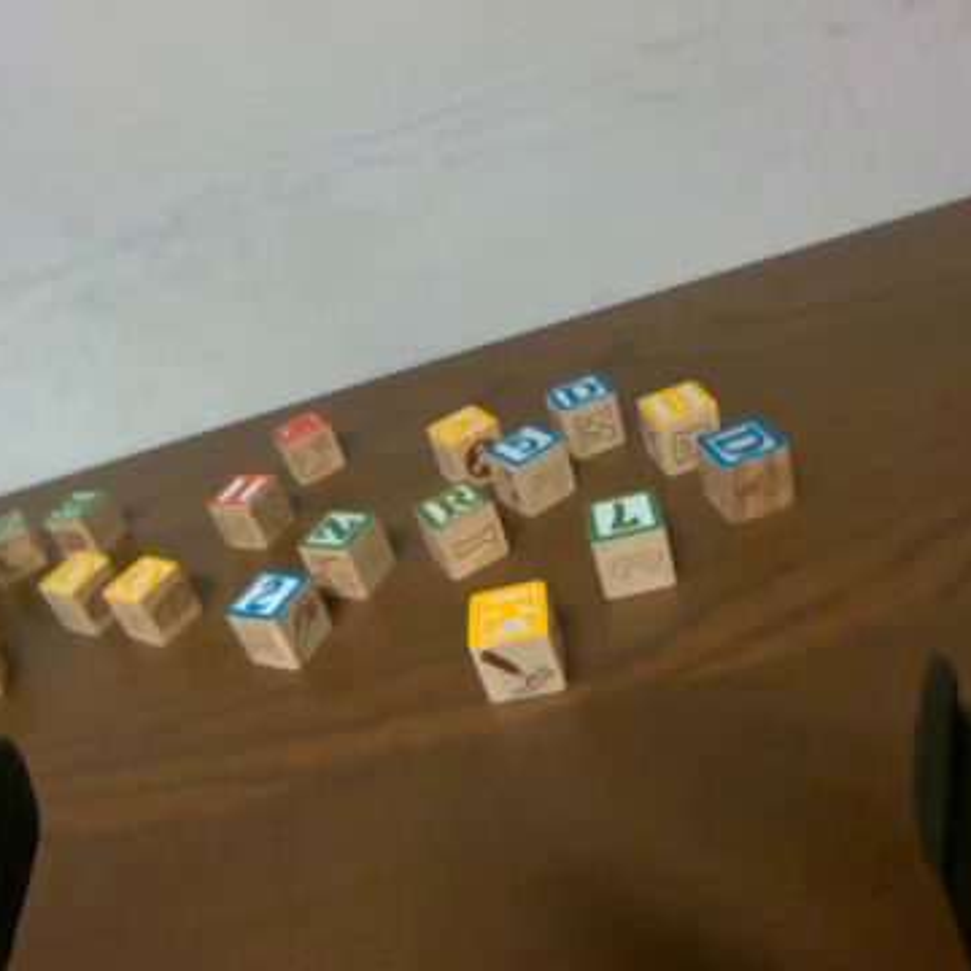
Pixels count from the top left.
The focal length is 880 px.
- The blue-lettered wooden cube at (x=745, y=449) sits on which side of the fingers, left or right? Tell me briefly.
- Easy: right.
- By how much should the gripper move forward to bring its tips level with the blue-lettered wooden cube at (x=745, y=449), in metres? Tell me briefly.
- It's 0.273 m.
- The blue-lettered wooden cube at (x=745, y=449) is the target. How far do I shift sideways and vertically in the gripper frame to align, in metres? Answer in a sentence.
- The gripper should go 0.122 m to the right and 0.070 m down.
